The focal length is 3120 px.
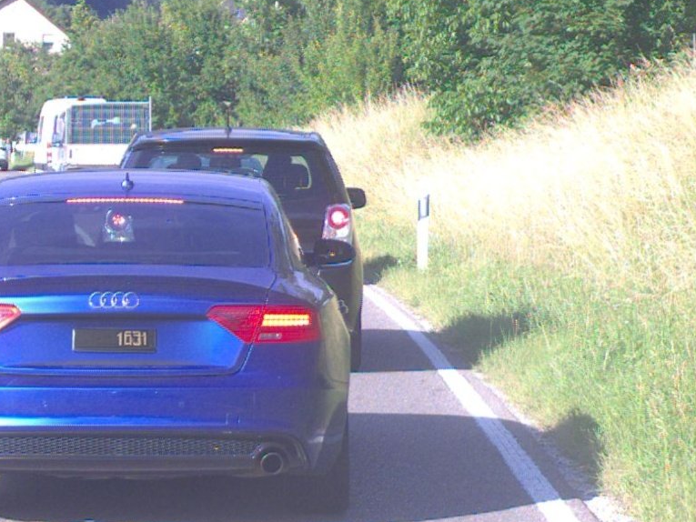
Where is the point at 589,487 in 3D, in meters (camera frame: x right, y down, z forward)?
(1.08, 1.01, 13.97)

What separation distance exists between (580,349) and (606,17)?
39.3 meters

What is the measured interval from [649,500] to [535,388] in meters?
5.97

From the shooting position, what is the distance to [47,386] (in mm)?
11588

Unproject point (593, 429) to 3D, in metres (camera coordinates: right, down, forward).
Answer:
(1.25, 0.85, 15.91)

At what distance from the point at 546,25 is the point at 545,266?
94.2 ft

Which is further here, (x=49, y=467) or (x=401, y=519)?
(x=401, y=519)

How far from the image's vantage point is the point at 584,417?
16620 mm

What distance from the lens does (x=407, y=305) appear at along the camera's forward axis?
29.2 m

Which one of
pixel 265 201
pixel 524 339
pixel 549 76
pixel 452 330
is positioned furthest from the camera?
pixel 549 76

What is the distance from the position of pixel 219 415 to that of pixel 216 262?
1.85ft

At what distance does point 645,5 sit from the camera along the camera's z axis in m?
55.3

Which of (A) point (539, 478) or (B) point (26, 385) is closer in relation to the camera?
(B) point (26, 385)

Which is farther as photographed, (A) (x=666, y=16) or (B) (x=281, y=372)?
(A) (x=666, y=16)

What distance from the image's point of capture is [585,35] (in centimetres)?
5663

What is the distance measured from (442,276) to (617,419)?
17.0 meters

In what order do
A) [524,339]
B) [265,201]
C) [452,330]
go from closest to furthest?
[265,201]
[524,339]
[452,330]

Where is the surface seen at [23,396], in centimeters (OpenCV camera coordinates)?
(-121, 50, 1159)

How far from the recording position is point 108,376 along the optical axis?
1156cm

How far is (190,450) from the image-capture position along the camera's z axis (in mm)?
11524

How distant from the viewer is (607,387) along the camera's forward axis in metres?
16.8

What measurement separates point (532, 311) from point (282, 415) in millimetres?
13492

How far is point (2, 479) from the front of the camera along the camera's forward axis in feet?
38.3
